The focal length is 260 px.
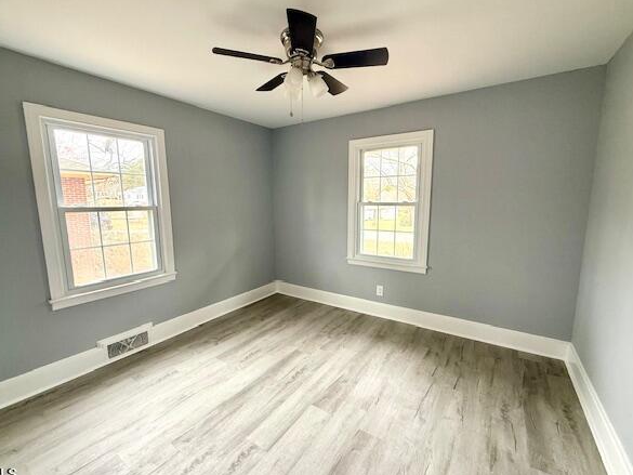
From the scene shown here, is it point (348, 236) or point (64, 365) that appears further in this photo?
point (348, 236)

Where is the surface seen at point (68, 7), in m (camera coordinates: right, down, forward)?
(-1.32, -1.23, 1.43)

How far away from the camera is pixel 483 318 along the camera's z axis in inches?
104

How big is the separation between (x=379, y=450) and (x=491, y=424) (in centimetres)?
78

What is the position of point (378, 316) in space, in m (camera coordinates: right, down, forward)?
(0.77, 0.98, 3.27)

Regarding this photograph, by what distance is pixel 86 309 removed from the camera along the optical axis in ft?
7.33

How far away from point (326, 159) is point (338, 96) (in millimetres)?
904

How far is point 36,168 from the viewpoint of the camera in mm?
1932

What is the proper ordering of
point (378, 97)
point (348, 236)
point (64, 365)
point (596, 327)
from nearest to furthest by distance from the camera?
point (596, 327)
point (64, 365)
point (378, 97)
point (348, 236)

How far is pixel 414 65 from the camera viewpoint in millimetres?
2034

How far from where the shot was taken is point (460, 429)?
1.65 meters

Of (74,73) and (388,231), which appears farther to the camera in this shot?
(388,231)

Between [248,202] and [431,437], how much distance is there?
312cm

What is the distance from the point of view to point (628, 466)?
49.2 inches

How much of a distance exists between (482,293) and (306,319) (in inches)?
75.9

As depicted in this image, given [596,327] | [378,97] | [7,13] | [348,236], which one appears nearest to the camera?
[7,13]

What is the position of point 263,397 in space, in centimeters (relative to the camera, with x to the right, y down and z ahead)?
(-39, 118, 194)

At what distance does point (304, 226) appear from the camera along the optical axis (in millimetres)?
3779

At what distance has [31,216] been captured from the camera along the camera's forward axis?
194 cm

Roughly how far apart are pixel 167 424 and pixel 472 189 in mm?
3128

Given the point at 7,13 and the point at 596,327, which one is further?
the point at 596,327

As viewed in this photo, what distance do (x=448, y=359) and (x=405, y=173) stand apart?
6.38 feet

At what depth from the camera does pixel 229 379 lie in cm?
215
